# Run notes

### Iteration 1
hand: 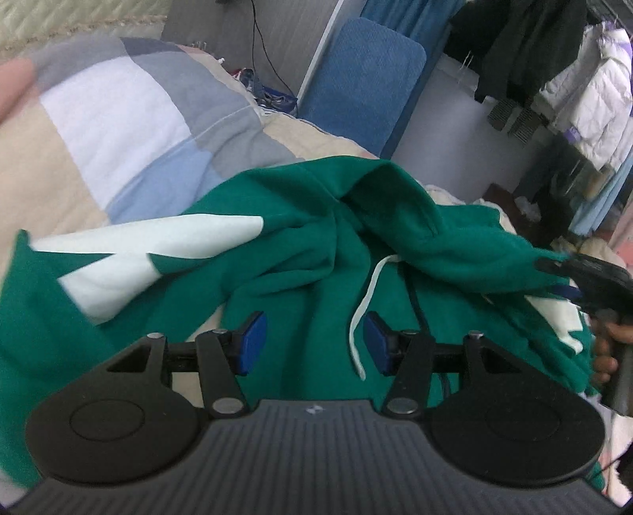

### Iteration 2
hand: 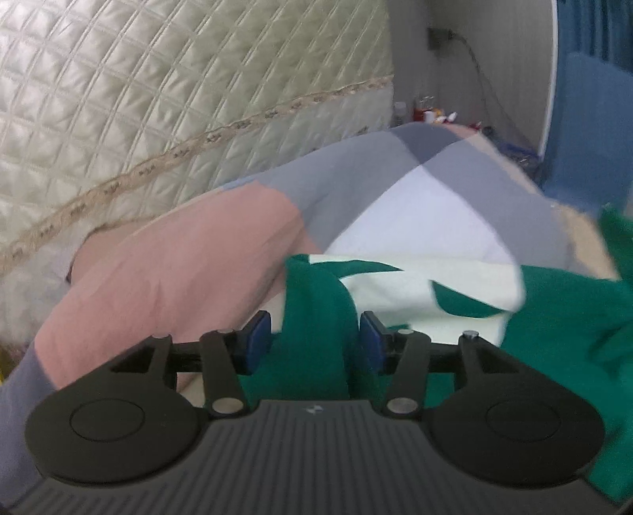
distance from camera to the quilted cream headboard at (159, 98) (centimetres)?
Estimated at 35.0 centimetres.
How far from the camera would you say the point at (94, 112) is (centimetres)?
The depth is 28.7 centimetres.
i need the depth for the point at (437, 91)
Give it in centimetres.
Depth: 105.3 centimetres.
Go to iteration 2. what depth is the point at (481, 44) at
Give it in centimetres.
It's roughly 80.1 centimetres from the lens.
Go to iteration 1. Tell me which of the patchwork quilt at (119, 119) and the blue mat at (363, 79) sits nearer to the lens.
The closer one is the patchwork quilt.
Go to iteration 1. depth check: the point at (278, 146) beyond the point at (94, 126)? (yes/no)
Yes
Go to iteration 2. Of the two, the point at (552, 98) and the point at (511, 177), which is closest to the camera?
Pretty sure it's the point at (511, 177).
